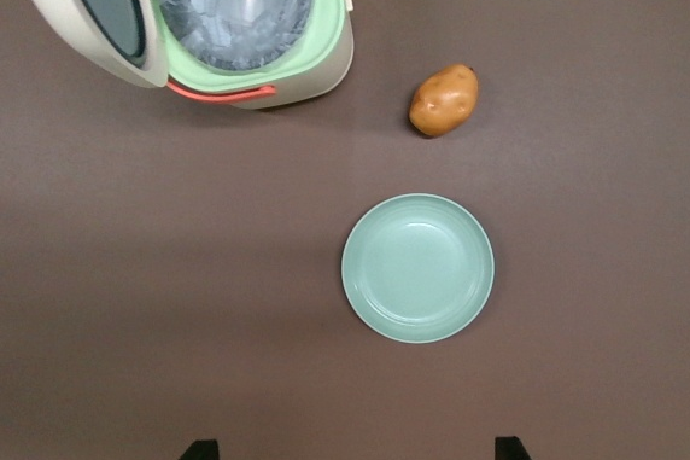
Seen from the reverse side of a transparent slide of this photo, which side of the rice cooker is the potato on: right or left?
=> left
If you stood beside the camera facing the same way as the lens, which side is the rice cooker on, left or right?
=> left
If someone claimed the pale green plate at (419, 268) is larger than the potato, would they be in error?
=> no
